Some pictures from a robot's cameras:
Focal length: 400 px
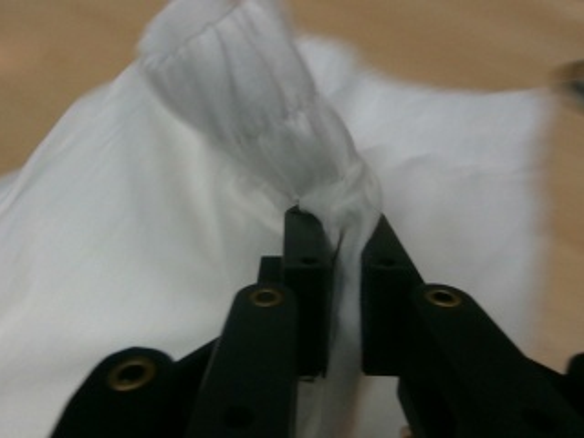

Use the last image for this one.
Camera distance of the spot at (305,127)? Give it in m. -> 0.129 m
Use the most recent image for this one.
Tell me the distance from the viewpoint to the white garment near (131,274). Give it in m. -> 0.160 m
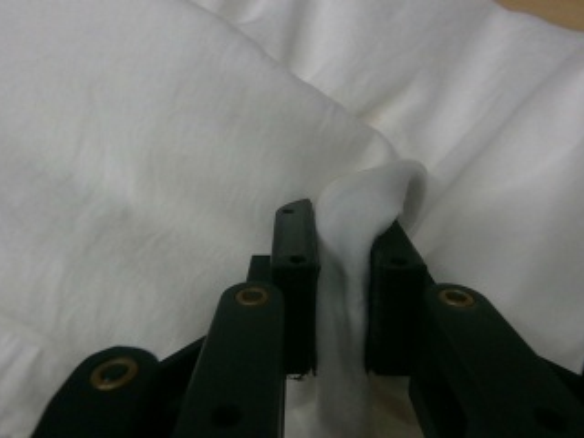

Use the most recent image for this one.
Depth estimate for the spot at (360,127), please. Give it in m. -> 0.141 m
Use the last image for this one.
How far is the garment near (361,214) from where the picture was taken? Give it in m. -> 0.091 m
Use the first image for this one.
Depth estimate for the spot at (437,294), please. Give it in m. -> 0.075 m
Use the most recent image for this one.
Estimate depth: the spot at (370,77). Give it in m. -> 0.154 m
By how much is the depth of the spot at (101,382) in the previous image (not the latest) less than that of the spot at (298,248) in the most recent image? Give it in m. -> 0.025 m
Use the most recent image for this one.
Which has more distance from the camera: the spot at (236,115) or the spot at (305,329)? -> the spot at (236,115)
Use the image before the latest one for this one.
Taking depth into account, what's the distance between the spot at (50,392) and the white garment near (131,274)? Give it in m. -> 0.050 m
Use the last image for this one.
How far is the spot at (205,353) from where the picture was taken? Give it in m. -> 0.058 m
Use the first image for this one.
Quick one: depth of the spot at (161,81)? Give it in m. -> 0.142 m
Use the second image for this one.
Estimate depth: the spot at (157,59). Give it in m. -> 0.164 m
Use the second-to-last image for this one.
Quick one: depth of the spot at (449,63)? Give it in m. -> 0.231 m
